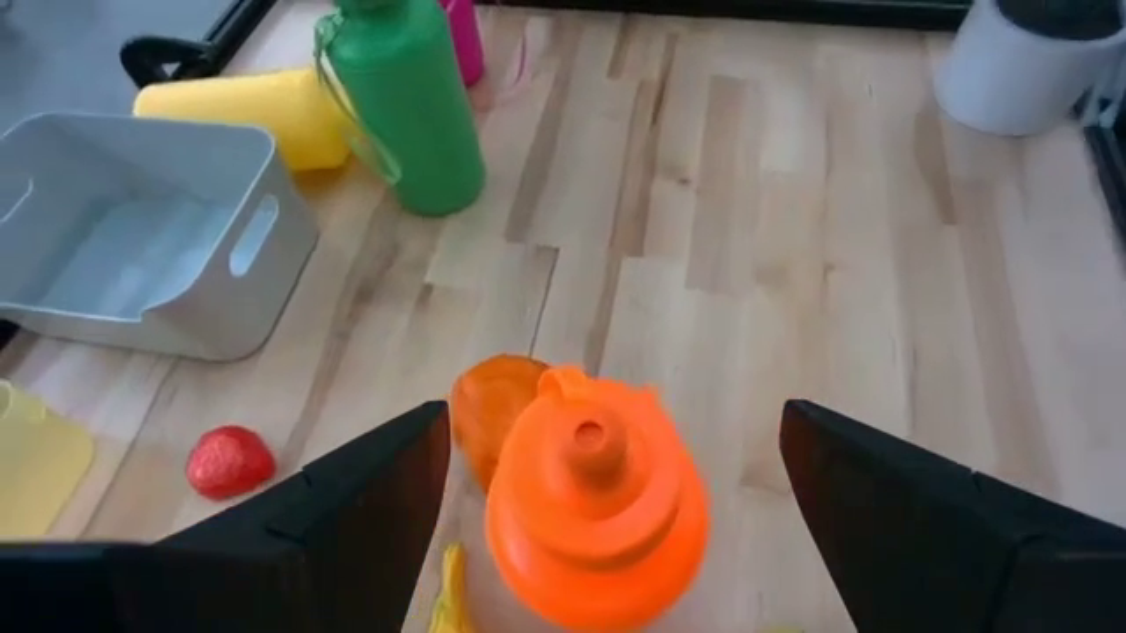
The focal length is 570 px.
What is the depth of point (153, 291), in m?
0.399
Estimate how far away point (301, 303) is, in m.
0.388
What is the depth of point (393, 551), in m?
0.080
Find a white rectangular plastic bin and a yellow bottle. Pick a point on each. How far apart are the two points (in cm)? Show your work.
White rectangular plastic bin: at (159, 227), depth ≈ 42.6 cm
Yellow bottle: at (278, 102), depth ≈ 39.9 cm
Difference across the image ≈ 13.4 cm
Depth difference = 42.6 - 39.9 = 2.7 cm
Total distance = √(difference across the image² + depth difference²) = √(13.4² + 2.7²) = 13.7 cm
